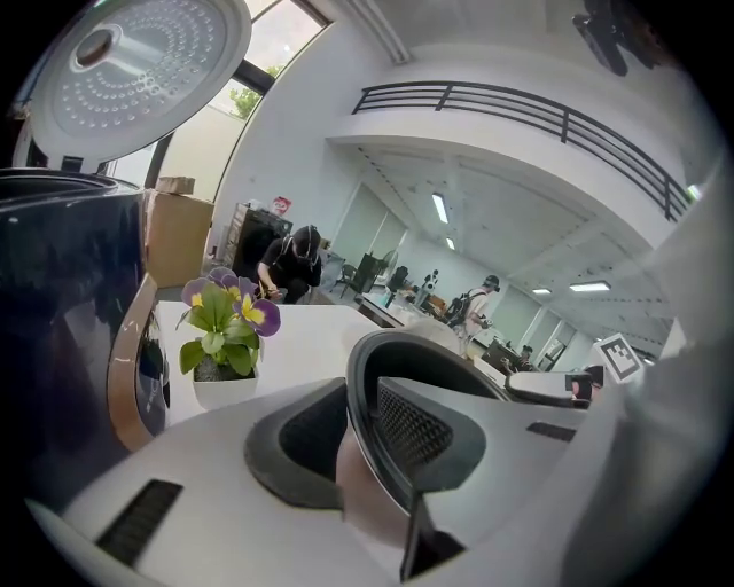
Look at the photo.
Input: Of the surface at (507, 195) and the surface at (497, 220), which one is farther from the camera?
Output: the surface at (497, 220)
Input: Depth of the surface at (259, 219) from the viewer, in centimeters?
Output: 161 cm
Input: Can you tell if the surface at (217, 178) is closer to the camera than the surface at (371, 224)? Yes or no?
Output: yes
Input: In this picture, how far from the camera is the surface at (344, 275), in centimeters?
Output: 401 cm
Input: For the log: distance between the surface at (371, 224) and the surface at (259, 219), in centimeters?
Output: 324 cm
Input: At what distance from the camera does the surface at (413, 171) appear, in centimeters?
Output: 279 cm
